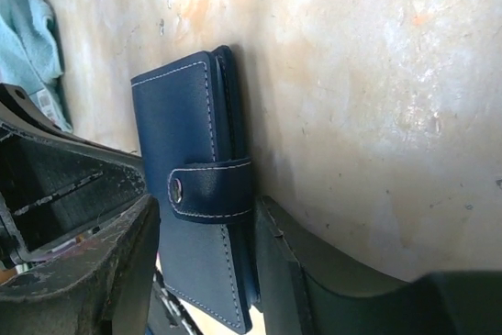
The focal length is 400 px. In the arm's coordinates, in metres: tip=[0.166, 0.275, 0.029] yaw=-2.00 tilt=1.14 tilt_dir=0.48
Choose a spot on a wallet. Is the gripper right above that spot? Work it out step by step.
Wallet: at (187, 93)
Where the gripper would land: (208, 201)
Error right in the image: about -0.014 m
Error up in the image: about 0.039 m
Image right, in the arm's axes = (cos(yaw), sin(yaw)) = (cos(-2.00), sin(-2.00)) = (-0.416, -0.909)
Image up, in the arm's axes = (-sin(yaw), cos(yaw)) = (0.909, -0.416)
Move = error right * image right + error up * image up = -0.014 * (-0.416, -0.909) + 0.039 * (0.909, -0.416) = (0.041, -0.003) m
Goal = tip + move = (0.166, 0.275) + (0.041, -0.003) = (0.207, 0.272) m
Distance to move = sqrt(0.041^2 + (-0.003)^2) = 0.041 m
Lined up (within 0.02 m)? 0.041 >= 0.02, so no
